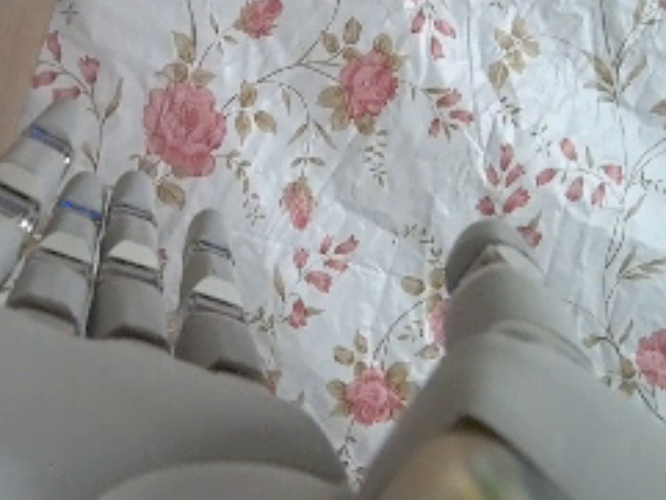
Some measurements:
Question: What's the distance from my viewpoint to point (352, 319)?
Answer: ~24.6 inches

Question: What's the distance from my viewpoint to point (98, 23)?
Answer: ~20.1 inches

Question: How far into the scene is point (67, 84), counting from the camera?
Answer: ~20.1 inches

Question: What's the distance to point (454, 109) from the camera position?
Answer: ~24.3 inches

Question: depth from camera for point (283, 238)
Answer: ~23.3 inches

Question: Estimate the camera's range to point (507, 17).
Answer: ~24.6 inches

